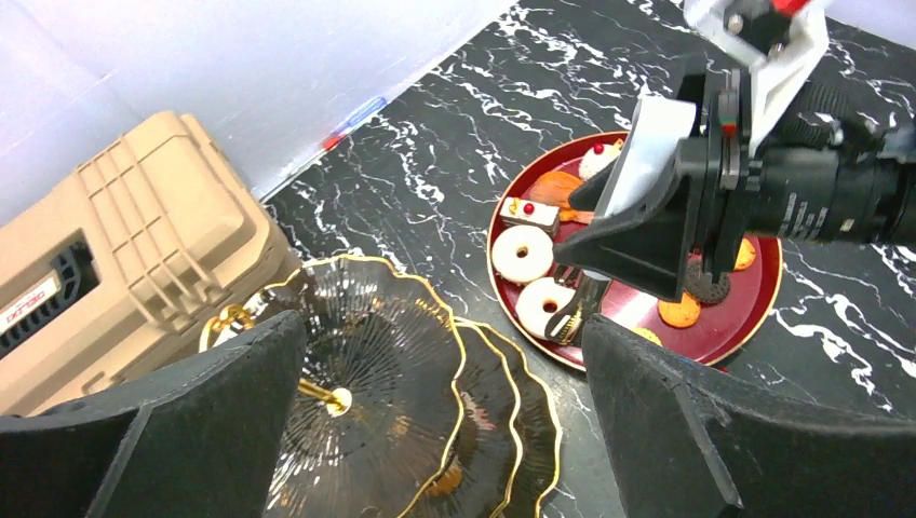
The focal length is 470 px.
- If the gripper moves left in the camera's view, relative to the iced slice at (529,213) is it heading toward it or away from it? Format: JSON
- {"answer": "away from it"}
- After rotating the image 180 degrees, would the iced slice at (529,213) be shown higher than the white donut at (543,305)? Format: JSON
- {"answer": "no"}
- If the gripper moved sideways into the iced slice at (529,213), which side of the gripper, left or right, would trail behind the contact, as the camera sees it? Format: JSON
- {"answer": "left"}
- As seen from the camera, a string stretched from the white donut at (543,305) to the gripper would run in which direction, right or left? Format: JSON
- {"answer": "left"}
- If this photo were flipped upside down, would the iced slice at (529,213) appear above the white donut at (543,305)? Format: JSON
- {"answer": "no"}
